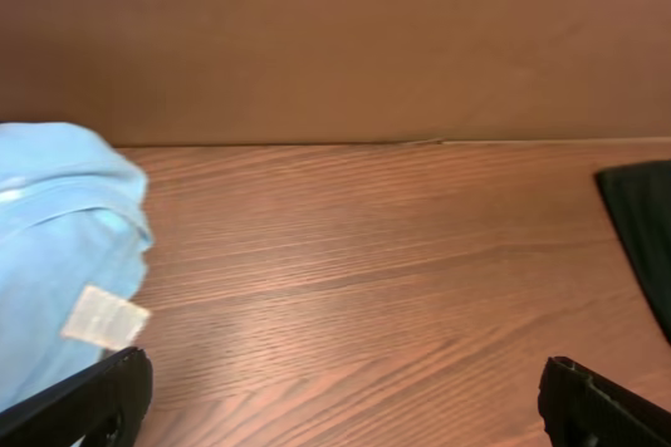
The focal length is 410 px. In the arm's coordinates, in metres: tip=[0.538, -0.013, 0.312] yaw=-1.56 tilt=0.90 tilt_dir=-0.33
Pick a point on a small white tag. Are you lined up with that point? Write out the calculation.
Small white tag: at (104, 324)
Spot straight below the gripper: (208, 380)
Offset right in the picture ≈ -0.072 m
Offset up in the picture ≈ 0.026 m
Picture right, in the arm's axes = (cos(yaw), sin(yaw)) = (cos(-1.56), sin(-1.56)) = (0.011, -1.000)
Picture up, in the arm's axes = (-sin(yaw), cos(yaw)) = (1.000, 0.011)
Move = offset right × picture right + offset up × picture up = -0.072 × (0.011, -1.000) + 0.026 × (1.000, 0.011) = (0.025, 0.072) m
Goal = tip + move = (0.538, -0.013) + (0.025, 0.072) = (0.563, 0.059) m
Distance to move = √(0.025² + 0.072²) = 0.076 m
Lined up (within 0.02 m)? 0.076 ≥ 0.02, so no
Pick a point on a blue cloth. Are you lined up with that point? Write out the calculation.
Blue cloth: at (47, 230)
Spot straight below the gripper: (208, 380)
Offset right in the picture ≈ -0.106 m
Offset up in the picture ≈ 0.070 m
Picture right, in the arm's axes = (cos(yaw), sin(yaw)) = (cos(-1.56), sin(-1.56)) = (0.011, -1.000)
Picture up, in the arm's axes = (-sin(yaw), cos(yaw)) = (1.000, 0.011)
Move = offset right × picture right + offset up × picture up = -0.106 × (0.011, -1.000) + 0.070 × (1.000, 0.011) = (0.069, 0.107) m
Goal = tip + move = (0.538, -0.013) + (0.069, 0.107) = (0.607, 0.094) m
Distance to move = √(0.069² + 0.107²) = 0.127 m
Lined up (within 0.02 m)? 0.127 ≥ 0.02, so no
